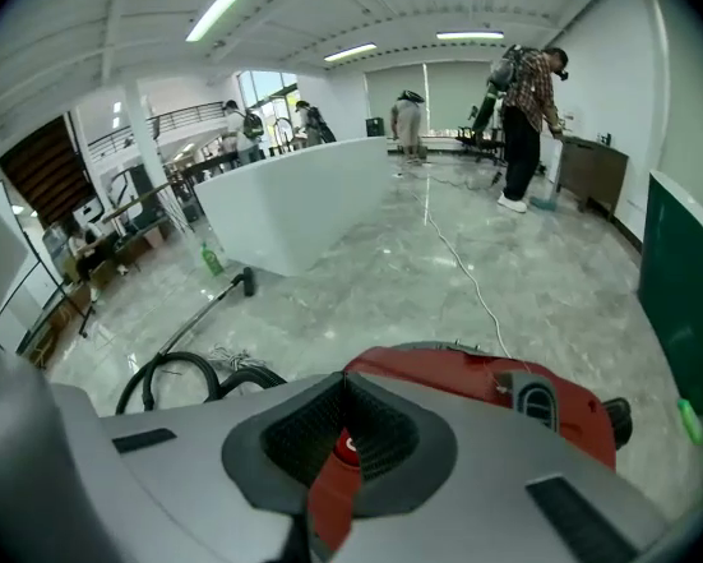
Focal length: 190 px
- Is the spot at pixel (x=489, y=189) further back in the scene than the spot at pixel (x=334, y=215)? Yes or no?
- yes
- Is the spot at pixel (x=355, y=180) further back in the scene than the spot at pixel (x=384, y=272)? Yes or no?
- yes
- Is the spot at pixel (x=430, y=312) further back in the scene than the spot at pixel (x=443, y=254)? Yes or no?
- no
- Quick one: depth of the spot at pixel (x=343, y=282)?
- 92.0 centimetres
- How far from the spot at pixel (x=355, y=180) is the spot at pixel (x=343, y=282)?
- 76.3 centimetres
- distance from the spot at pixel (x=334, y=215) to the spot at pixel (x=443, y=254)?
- 66.9 centimetres
